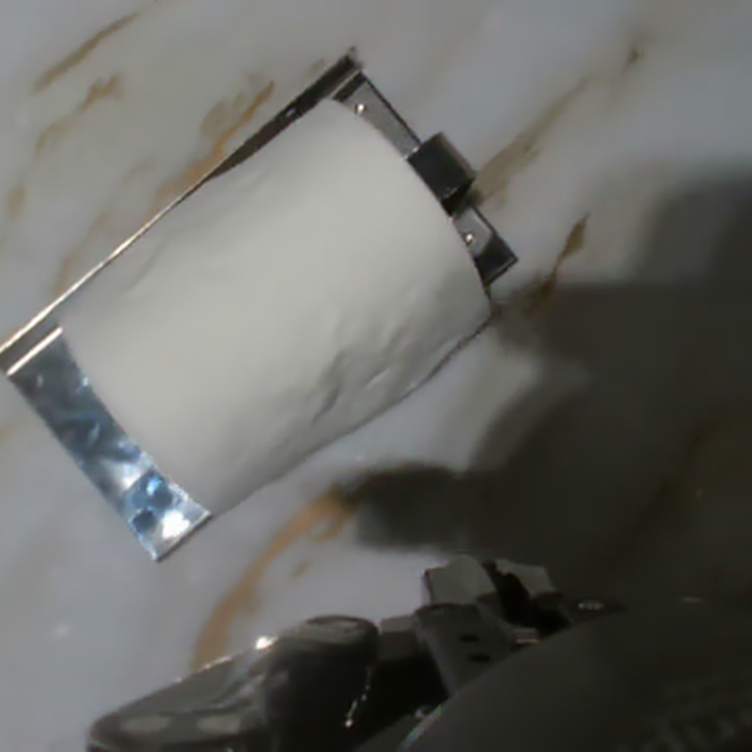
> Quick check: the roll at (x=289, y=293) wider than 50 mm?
yes
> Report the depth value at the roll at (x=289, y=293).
259 mm
